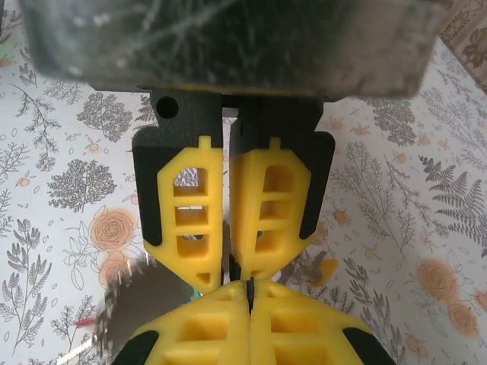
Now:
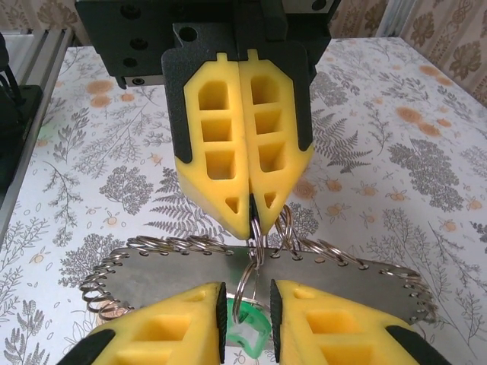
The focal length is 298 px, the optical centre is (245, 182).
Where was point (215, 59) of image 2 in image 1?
moved
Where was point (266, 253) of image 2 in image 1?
moved
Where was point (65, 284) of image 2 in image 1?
[55, 205]
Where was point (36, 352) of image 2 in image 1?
[38, 262]
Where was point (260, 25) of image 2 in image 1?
moved
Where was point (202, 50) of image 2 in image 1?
moved
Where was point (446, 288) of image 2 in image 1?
[391, 209]
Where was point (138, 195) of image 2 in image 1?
[117, 123]
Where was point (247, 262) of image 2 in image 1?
moved
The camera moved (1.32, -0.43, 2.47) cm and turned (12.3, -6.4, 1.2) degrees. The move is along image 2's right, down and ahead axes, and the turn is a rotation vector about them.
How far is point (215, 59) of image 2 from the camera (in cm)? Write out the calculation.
Same point in image 1: it moved, so can't triangulate
Depth by eye ≈ 10.2 cm
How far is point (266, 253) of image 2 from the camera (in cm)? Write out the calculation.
Same point in image 1: it moved, so can't triangulate
Depth by eye ≈ 12.5 cm
